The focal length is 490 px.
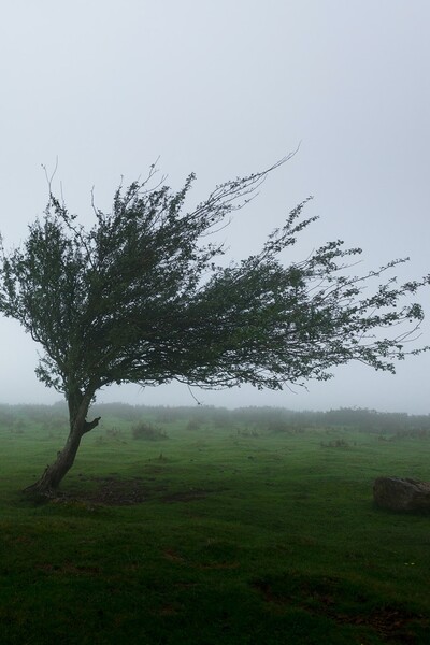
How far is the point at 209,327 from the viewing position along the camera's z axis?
78.6ft

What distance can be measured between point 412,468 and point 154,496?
22.2 metres

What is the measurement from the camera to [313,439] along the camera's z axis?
66062 mm

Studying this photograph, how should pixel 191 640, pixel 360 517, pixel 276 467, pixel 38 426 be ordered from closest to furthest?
1. pixel 191 640
2. pixel 360 517
3. pixel 276 467
4. pixel 38 426

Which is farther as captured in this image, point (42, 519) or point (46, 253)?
point (46, 253)

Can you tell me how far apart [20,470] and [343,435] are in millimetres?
51322

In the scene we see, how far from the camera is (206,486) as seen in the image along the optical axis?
28375mm

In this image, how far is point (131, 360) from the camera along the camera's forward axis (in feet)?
83.7

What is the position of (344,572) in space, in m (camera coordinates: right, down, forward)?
(3.72, 7.19, 14.14)

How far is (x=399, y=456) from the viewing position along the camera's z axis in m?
47.3

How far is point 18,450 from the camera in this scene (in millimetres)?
44844

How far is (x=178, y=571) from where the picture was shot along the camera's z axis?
13.5 metres

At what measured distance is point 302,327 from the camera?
21.9 meters

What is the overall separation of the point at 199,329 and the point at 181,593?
13629mm

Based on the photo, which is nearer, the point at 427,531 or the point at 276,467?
the point at 427,531

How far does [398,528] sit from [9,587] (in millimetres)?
15299

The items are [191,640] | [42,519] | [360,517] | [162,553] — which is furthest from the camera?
[360,517]

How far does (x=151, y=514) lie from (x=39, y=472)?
13.9 m

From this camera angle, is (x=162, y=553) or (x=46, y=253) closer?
(x=162, y=553)

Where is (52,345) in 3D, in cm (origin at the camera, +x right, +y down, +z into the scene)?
(-838, 119, 2530)

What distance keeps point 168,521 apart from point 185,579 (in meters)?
6.61

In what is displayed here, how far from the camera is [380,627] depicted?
11.0m

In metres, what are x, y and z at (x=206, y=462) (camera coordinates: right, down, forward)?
(-0.63, 11.02, 38.62)
